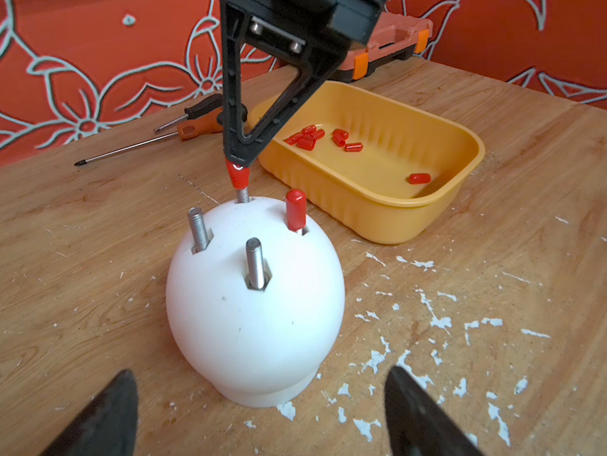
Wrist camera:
Q1. Is the target, the red sleeve at column 295, row 210, left or right of where the fingers are?
A1. right

Q2. Estimate the distance between the camera and the red sleeve at column 295, row 210. Roughly is fine. Spell it out.
A2. nineteen centimetres

Q3. how much further does the gripper need to advance to be level with the white dome at column 254, row 301
Roughly is fine. Spell it out.
A3. seven centimetres

